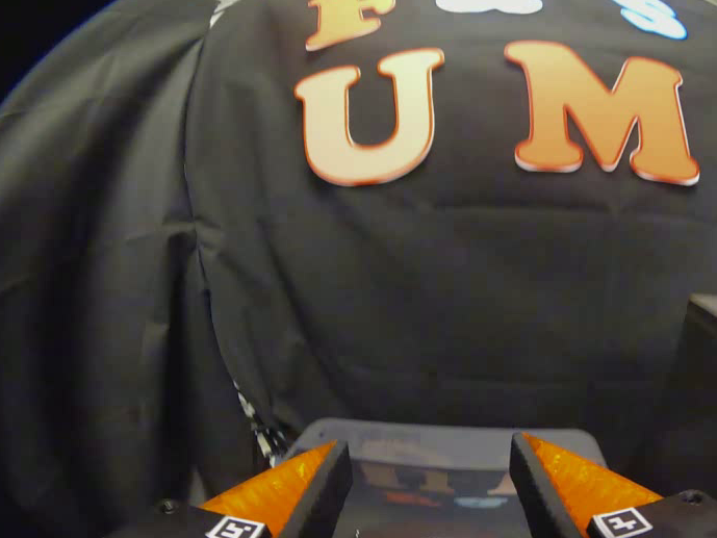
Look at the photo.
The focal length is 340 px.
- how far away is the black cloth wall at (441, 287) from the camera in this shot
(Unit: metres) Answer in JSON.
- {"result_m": 0.427}
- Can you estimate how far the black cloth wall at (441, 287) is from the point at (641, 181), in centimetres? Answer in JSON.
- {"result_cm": 32.7}
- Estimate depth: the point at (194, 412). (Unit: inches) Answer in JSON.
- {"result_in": 21.8}
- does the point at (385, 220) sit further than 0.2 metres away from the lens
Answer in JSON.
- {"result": true}
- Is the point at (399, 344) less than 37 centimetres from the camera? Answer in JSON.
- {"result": false}
